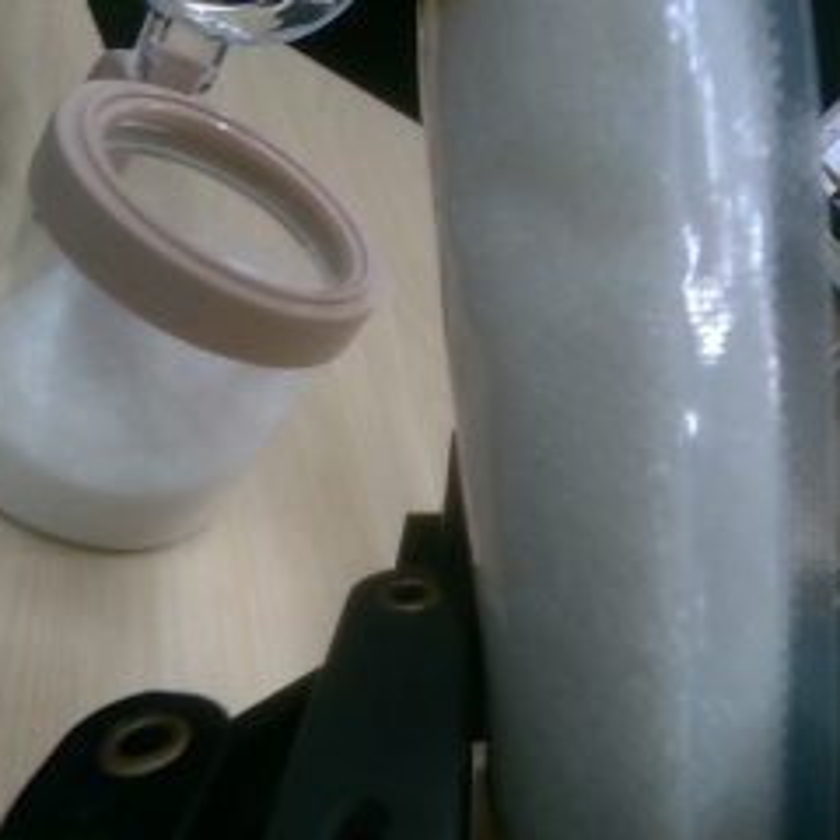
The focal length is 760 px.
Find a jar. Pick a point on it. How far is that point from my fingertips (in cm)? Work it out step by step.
Where the fingertips would meet: at (552, 464), depth: about 11.2 cm
Jar: at (197, 292), depth: about 15.0 cm
Forward = object depth - fingertip depth = 15.0 - 11.2 = 3.8 cm
Right of the fingertips: about -6.7 cm
Down from the fingertips: about -3.2 cm
Total distance = sqrt(forward^2 + right^2 + down^2) = sqrt(3.8^2 + (-6.7)^2 + (-3.2)^2) = 8.3 cm
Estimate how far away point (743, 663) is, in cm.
6.0
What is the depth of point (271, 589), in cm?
23.0
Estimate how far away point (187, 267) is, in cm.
14.8
